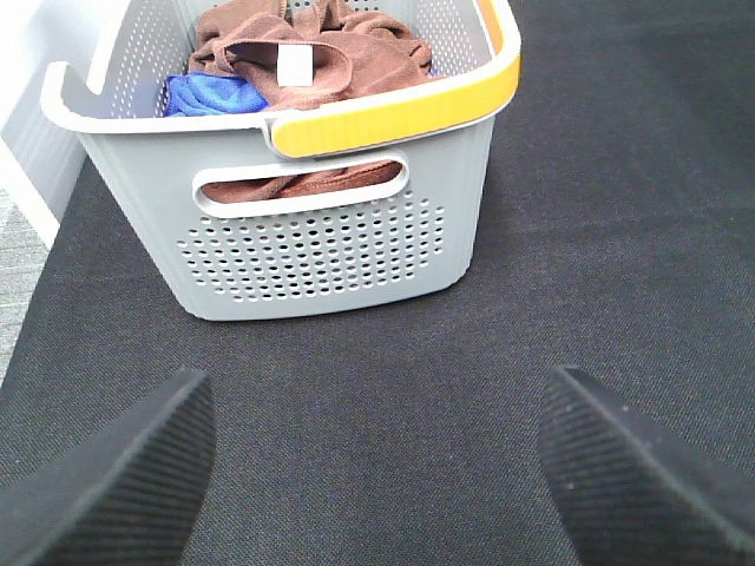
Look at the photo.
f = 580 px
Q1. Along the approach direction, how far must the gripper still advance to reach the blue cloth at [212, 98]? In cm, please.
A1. The blue cloth at [212, 98]: 41.3 centimetres.

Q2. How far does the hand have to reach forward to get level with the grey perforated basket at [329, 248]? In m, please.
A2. I'd say 0.252 metres.

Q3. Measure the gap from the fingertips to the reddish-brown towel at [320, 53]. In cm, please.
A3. About 39.4 centimetres.

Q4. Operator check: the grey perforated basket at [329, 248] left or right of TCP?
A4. From what I can see, left.

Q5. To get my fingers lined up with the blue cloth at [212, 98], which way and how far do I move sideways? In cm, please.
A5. That's 13.2 centimetres left.

